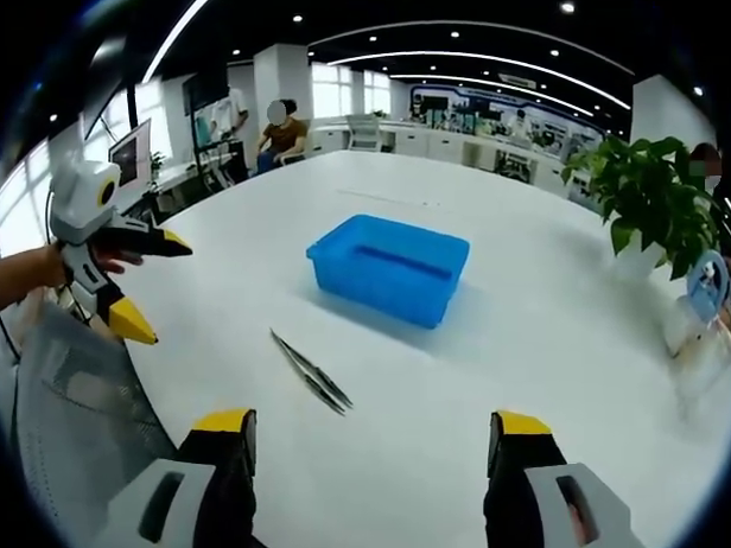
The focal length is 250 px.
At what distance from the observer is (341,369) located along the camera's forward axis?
22.0cm

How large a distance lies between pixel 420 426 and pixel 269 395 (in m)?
0.134

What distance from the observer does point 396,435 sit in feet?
0.549

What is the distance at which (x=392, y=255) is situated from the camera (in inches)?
14.06

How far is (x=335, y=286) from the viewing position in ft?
0.981

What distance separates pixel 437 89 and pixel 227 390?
643.7 cm

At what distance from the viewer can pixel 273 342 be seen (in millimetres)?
245

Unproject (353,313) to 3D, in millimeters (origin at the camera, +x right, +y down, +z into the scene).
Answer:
(-14, 44, 278)

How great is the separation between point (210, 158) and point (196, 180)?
243 millimetres

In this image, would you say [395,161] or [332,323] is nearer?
[332,323]

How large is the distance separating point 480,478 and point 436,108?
5.238m

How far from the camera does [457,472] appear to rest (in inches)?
5.38

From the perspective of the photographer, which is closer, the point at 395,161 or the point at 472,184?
the point at 472,184

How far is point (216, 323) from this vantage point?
26.4 centimetres

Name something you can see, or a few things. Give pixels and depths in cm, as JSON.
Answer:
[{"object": "tweezers", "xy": [312, 371], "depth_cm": 21.7}]

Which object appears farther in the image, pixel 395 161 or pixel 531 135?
pixel 531 135

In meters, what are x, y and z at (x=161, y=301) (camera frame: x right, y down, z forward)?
(-0.318, 0.037, 0.295)

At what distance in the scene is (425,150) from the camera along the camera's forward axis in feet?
7.901
